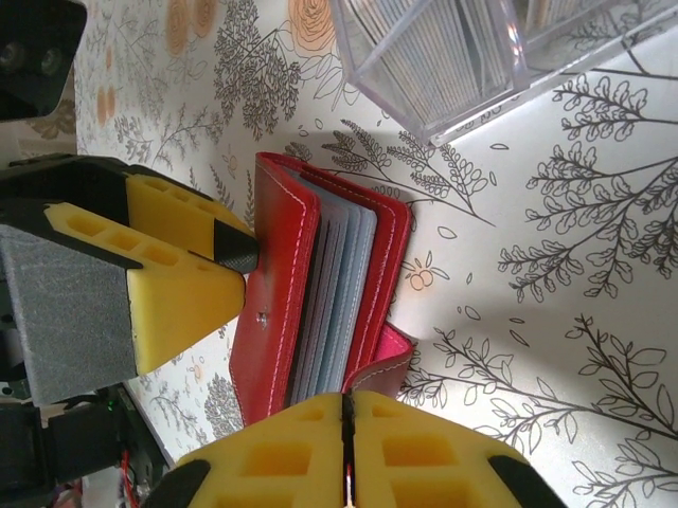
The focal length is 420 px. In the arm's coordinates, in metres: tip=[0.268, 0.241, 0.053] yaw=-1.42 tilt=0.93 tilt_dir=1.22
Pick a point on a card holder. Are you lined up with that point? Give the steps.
Card holder: pixel (286, 205)
Going straight down, the gripper lands at: (455, 369)
Error right in the image ~ -0.039 m
Error up in the image ~ 0.049 m
Image right, in the arm's axes = (cos(yaw), sin(yaw)) = (cos(-1.42), sin(-1.42)) = (0.150, -0.989)
Image up, in the arm's axes = (-sin(yaw), cos(yaw)) = (0.989, 0.150)
Move = error right * image right + error up * image up = -0.039 * (0.150, -0.989) + 0.049 * (0.989, 0.150) = (0.043, 0.046) m
Goal = tip + move = (0.268, 0.241) + (0.043, 0.046) = (0.311, 0.287) m
Length of the move = sqrt(0.043**2 + 0.046**2) = 0.063 m
Lined up (within 0.02 m)? 0.063 >= 0.02, so no
